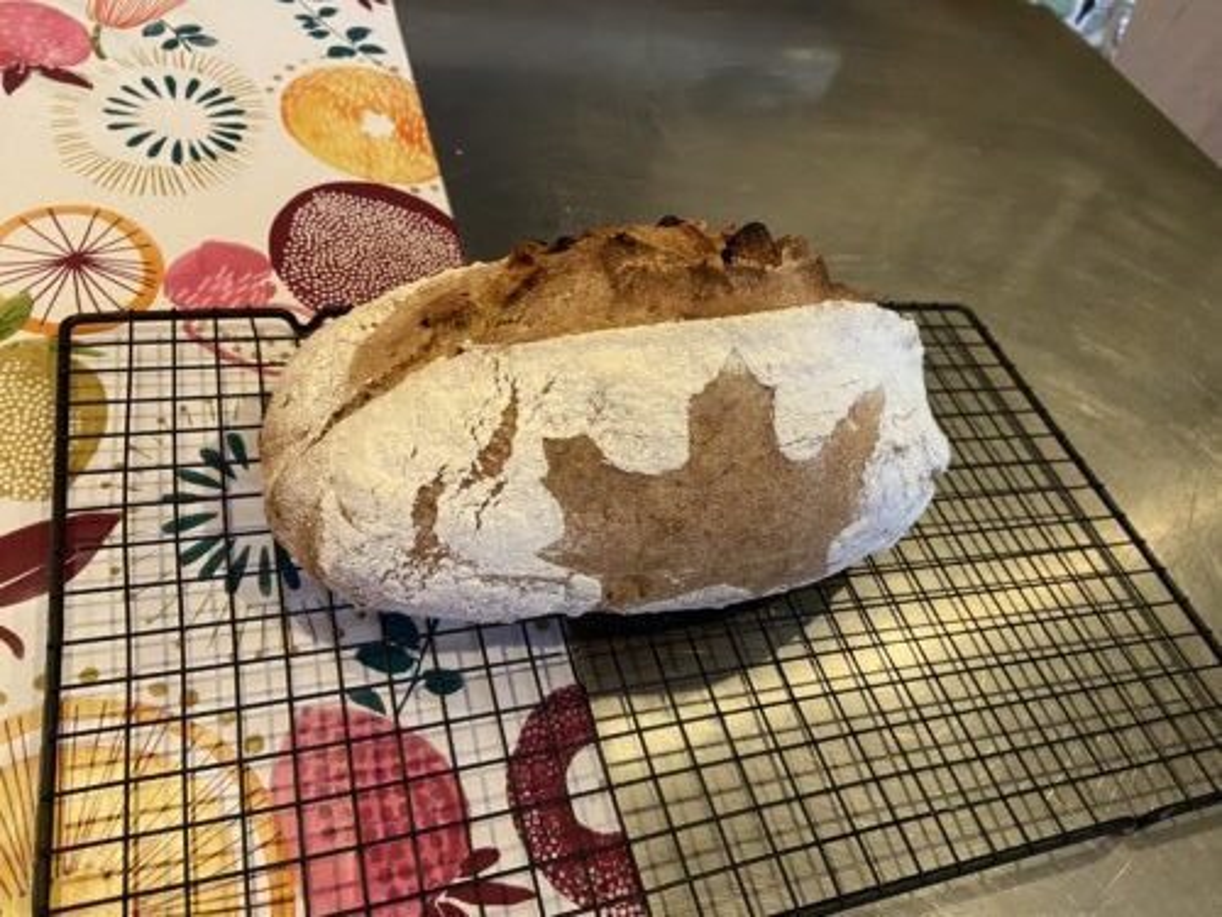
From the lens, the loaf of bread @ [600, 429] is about twenty-three inches away.
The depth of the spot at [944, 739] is twenty-six inches.
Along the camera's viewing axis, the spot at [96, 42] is thirty-four inches out.
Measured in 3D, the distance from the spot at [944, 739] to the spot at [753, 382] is seven inches.
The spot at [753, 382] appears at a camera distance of twenty-four inches.
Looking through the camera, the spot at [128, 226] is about thirty inches away.
